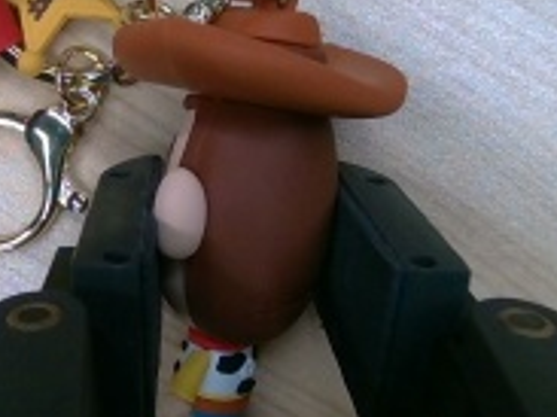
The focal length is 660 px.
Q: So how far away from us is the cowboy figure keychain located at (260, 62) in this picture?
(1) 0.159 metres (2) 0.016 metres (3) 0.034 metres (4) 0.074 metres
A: (4) 0.074 metres
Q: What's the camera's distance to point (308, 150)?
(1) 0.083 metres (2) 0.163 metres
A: (1) 0.083 metres
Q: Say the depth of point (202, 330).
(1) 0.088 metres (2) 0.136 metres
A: (1) 0.088 metres
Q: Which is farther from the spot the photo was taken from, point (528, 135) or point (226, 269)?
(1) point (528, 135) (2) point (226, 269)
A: (1) point (528, 135)
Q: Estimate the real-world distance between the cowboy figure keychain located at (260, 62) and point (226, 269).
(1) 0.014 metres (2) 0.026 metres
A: (2) 0.026 metres
